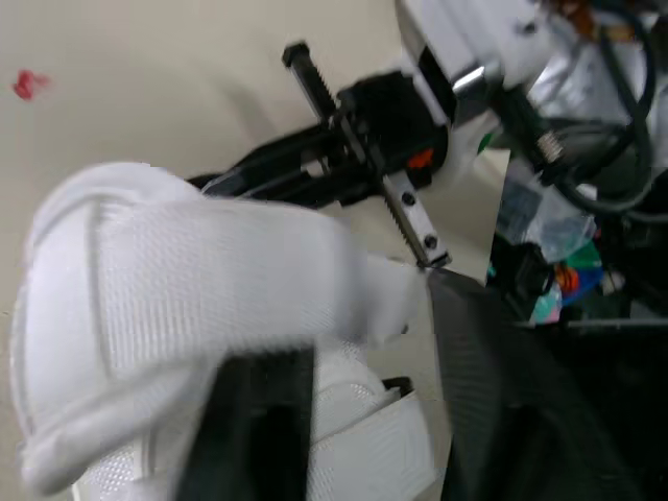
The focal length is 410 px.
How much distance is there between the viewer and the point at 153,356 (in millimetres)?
62

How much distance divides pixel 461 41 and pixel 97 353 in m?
0.120

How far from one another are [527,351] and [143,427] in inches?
2.50

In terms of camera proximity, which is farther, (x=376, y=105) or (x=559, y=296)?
(x=559, y=296)

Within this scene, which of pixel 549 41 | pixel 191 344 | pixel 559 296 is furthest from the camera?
pixel 559 296

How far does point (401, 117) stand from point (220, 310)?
0.125 meters

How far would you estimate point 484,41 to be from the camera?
0.376ft

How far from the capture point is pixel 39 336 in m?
0.070

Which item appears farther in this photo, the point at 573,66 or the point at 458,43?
the point at 573,66

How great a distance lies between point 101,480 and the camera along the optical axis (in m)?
0.097

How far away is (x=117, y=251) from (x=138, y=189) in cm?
1.3

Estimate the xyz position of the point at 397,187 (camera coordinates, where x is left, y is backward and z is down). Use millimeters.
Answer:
(-25, -168, -26)

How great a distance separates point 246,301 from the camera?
0.061 m

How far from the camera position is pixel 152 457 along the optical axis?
0.316ft

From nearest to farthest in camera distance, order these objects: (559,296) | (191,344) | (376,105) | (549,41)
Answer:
(191,344)
(549,41)
(376,105)
(559,296)

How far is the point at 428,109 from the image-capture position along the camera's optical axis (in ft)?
0.536

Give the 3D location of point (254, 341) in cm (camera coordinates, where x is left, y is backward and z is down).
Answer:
(1.2, -6.1, 1.4)

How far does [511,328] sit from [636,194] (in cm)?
10.1

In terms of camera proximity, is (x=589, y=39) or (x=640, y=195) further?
(x=589, y=39)

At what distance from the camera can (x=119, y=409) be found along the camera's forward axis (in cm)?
6.4

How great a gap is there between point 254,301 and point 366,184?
0.123 metres

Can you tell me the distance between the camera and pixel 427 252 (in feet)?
0.559

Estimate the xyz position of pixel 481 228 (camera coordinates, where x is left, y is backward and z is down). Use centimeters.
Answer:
(-10.7, -29.8, -1.6)
